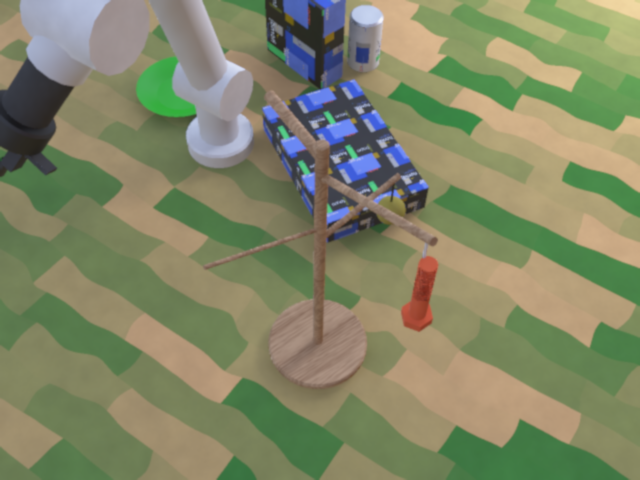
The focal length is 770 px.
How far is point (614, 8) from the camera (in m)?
1.71
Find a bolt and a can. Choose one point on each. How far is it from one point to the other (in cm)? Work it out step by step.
Bolt: at (421, 295), depth: about 79.1 cm
Can: at (364, 38), depth: about 149.9 cm
Gap in the image plane: about 45.1 cm
Depth gap = 149.9 - 79.1 = 70.8 cm
Distance = sqrt(gap in the image plane^2 + depth gap^2) = sqrt(45.1^2 + 70.8^2) = 83.9 cm
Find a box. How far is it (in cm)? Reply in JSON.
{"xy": [350, 154], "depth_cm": 136.6}
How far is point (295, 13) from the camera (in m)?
1.45
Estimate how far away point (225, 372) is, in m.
1.18
